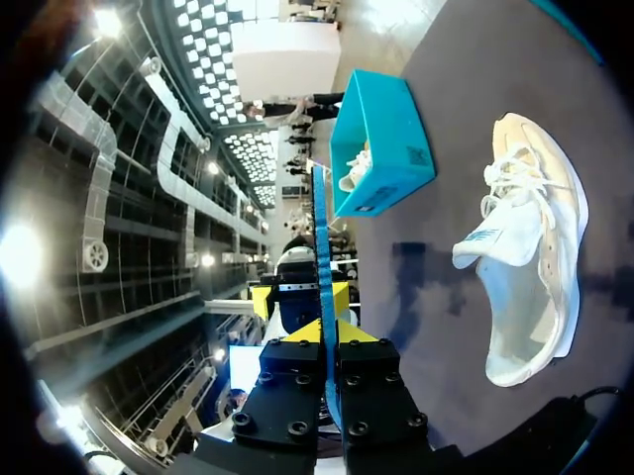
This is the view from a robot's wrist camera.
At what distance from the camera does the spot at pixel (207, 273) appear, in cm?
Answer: 631.9
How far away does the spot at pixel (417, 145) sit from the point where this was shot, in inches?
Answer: 14.3
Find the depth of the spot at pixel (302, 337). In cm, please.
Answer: 9.2
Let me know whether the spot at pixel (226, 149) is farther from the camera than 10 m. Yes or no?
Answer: No.
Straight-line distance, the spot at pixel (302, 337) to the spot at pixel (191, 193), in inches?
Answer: 275.0
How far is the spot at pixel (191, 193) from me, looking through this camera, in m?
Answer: 5.334
